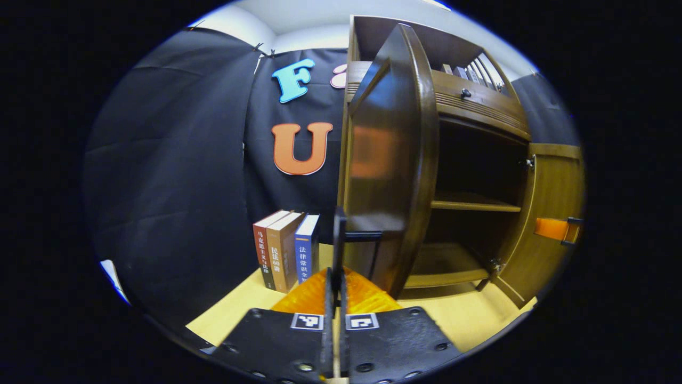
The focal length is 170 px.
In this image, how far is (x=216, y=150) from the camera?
21.98 inches

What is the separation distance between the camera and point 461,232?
0.607m

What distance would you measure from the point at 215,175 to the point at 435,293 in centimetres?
98.4

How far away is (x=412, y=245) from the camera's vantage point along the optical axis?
117 millimetres

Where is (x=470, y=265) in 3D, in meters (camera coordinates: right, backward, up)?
(0.465, -0.420, -0.292)

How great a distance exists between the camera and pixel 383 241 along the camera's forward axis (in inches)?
6.01

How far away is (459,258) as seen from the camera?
1.609 ft

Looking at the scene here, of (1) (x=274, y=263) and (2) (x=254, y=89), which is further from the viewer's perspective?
(2) (x=254, y=89)

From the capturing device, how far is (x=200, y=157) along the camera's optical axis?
495mm

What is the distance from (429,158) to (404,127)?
3.8 centimetres

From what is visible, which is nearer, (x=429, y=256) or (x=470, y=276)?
(x=470, y=276)

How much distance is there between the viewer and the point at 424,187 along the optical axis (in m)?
0.109

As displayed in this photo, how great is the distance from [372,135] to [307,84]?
74.3 cm

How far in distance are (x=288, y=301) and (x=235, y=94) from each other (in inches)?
35.42

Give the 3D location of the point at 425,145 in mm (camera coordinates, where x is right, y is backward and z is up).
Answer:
(59, -102, 37)

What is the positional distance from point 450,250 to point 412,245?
63.6 centimetres

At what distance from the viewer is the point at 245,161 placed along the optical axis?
74.0 cm

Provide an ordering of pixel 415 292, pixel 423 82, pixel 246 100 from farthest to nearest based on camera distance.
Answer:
pixel 246 100, pixel 415 292, pixel 423 82

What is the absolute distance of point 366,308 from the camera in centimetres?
7.1

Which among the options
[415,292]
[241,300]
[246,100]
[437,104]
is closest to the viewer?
[437,104]

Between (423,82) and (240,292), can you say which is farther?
(240,292)

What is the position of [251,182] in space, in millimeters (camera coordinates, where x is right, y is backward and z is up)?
(-438, -766, 64)

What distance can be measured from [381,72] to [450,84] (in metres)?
0.250
